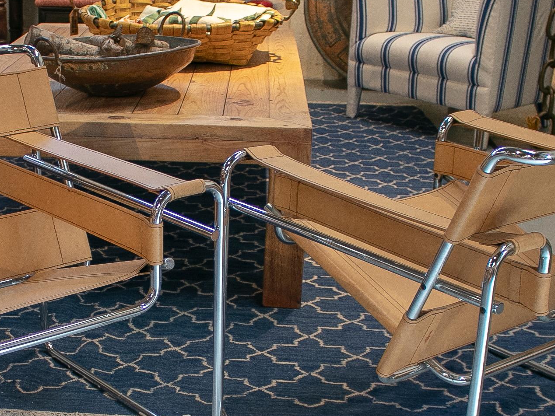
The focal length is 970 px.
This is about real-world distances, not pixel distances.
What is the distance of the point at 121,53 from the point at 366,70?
2.38 metres

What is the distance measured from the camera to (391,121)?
15.9 ft

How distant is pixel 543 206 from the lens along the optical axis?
150cm

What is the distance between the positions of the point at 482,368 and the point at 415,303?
0.16 metres

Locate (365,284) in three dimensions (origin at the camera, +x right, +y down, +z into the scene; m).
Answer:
(0.16, 0.14, 1.81)

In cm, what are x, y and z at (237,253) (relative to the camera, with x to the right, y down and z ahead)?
(-13, 14, 302)

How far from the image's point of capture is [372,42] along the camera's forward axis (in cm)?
477

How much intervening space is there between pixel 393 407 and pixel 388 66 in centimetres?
278

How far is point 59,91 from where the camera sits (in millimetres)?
2785

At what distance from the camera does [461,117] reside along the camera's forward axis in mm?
2107

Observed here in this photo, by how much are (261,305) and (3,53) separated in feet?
3.32

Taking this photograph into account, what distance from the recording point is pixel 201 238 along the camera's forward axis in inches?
124

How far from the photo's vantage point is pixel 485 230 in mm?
1464

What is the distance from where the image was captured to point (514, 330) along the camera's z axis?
2.58 m

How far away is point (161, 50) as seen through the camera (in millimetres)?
2548

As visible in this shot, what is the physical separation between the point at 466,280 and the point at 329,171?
2.33 meters

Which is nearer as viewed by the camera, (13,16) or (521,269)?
(521,269)

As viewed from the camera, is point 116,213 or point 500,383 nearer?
point 116,213

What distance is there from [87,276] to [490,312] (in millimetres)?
741

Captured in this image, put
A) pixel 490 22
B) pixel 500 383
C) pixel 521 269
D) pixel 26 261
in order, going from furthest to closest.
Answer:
pixel 490 22
pixel 500 383
pixel 26 261
pixel 521 269

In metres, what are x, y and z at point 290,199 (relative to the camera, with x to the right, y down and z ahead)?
(0.02, -0.02, 1.85)

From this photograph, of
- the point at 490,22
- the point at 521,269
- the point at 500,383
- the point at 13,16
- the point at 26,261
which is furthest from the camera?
the point at 13,16

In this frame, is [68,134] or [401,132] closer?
[68,134]
